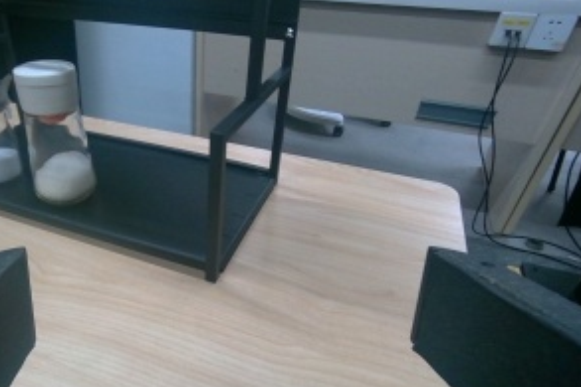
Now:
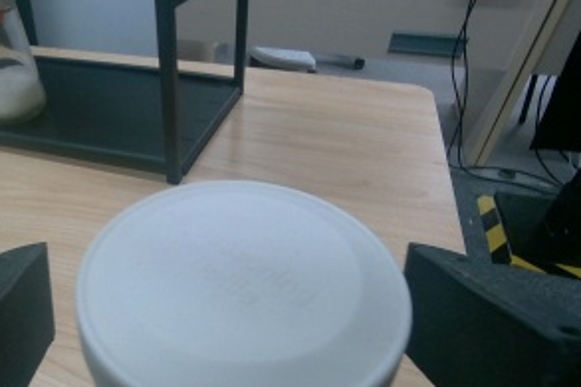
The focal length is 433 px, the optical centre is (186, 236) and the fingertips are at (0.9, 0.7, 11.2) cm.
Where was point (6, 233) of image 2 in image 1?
[59, 322]
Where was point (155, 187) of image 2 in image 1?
[194, 284]
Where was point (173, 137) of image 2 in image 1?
[215, 238]
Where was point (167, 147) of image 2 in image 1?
[209, 249]
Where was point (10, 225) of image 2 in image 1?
[63, 315]
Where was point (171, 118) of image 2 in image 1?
[212, 224]
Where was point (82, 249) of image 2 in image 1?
[128, 346]
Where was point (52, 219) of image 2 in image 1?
[100, 311]
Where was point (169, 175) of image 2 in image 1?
[208, 273]
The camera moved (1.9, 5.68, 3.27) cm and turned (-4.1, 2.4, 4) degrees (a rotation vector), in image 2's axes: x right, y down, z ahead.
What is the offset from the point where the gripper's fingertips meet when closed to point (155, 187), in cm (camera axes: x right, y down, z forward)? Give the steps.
In image 1: (194, 284)
Lens distortion: small
Without the rotation = (194, 284) rotated by (4.1, -2.4, -4) degrees = (178, 253)
Shift in y = 253 - 187 = 66 px
Pixels from centre = 253 - 236 = 17 px
Depth = (focal length · move down - pixels from centre · move ahead) / shift = (433 · 5.68 - 17 · 3.27) / 66 = (2459.44 - 55.59) / 66 = 2403.85 / 66 = 36.4 cm
Right of the camera = (x - centre x) · depth / focal length = (155 - 186) · 36.4 / 433 = -2.6 cm
Down from the camera = (y - centre y) · depth / focal length = (187 - 236) · 36.4 / 433 = -4.1 cm
From the fingertips = (right, down, depth) - fingertips = (-2.6, -4.1, 36.4) - (0.9, 0.7, 11.2) = (-3.5, -4.8, 25.2) cm
Between the fingers? no
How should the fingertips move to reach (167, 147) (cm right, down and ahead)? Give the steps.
In image 1: (209, 249)
Lens distortion: small
Without the rotation = (209, 249) rotated by (4.1, -2.4, -4) degrees = (191, 217)
Shift in y = 217 - 147 = 70 px
Pixels from centre = 217 - 236 = -19 px
Depth = (focal length · move down - pixels from centre · move ahead) / shift = (433 · 5.68 - (-19) · 3.27) / 70 = (2459.44 - (-62.13)) / 70 = 2521.57 / 70 = 36.0 cm
Right of the camera = (x - centre x) · depth / focal length = (167 - 186) · 36.0 / 433 = -1.6 cm
Down from the camera = (y - centre y) · depth / focal length = (147 - 236) · 36.0 / 433 = -7.4 cm
From the fingertips = (right, down, depth) - fingertips = (-1.6, -7.4, 36.0) - (0.9, 0.7, 11.2) = (-2.5, -8.1, 24.8) cm
Between the fingers? no
